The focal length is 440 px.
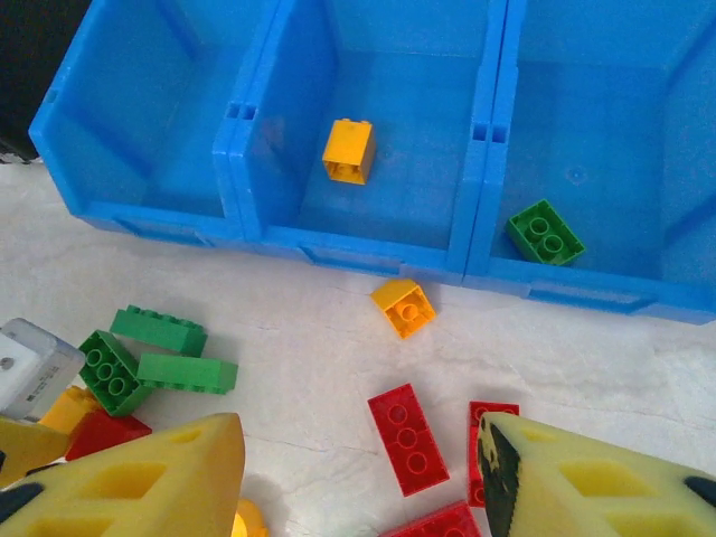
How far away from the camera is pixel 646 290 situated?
0.260 meters

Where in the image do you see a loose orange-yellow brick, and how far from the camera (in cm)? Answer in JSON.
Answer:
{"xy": [403, 308], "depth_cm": 31.5}

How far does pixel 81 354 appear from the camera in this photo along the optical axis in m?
0.237

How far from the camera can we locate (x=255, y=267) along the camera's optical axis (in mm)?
366

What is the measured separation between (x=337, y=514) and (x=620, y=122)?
0.371 metres

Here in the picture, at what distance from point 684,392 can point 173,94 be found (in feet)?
1.595

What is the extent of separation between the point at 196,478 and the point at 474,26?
397 millimetres

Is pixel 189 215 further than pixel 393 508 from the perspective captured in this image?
Yes

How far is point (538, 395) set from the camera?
0.303 m

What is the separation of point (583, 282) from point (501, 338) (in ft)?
0.241

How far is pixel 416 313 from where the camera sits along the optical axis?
318 millimetres

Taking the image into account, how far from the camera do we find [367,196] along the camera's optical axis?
0.369 meters

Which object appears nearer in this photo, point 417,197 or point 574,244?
point 574,244

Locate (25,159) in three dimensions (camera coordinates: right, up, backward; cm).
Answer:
(-30.8, 10.4, -41.0)

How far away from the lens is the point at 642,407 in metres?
0.291

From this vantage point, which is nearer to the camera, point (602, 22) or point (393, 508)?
point (393, 508)

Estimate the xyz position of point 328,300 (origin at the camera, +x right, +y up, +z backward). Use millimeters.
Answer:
(-19, -24, -347)

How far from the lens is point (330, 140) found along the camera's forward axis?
0.352 metres
